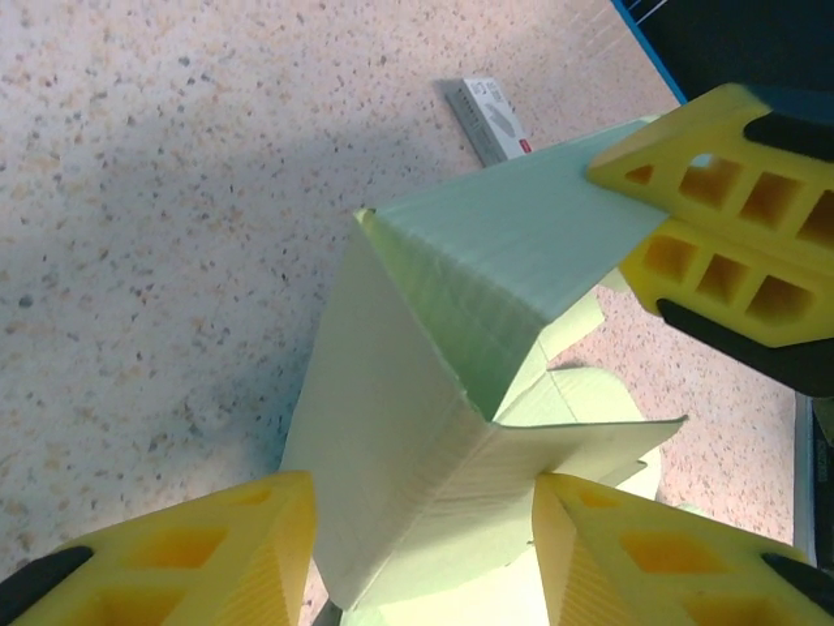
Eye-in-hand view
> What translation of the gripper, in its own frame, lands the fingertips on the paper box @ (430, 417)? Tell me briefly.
That's 0.001 metres right, 0.020 metres up and 0.001 metres back.
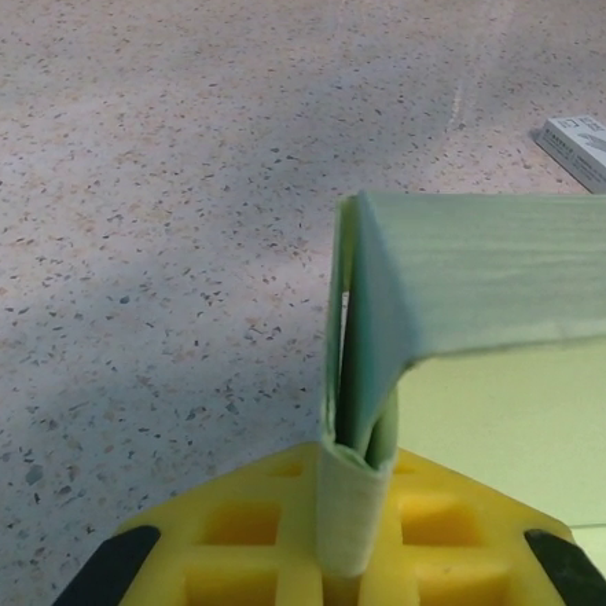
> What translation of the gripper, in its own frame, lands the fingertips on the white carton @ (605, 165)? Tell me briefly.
That's 0.128 metres right, 0.003 metres up and 0.189 metres forward.
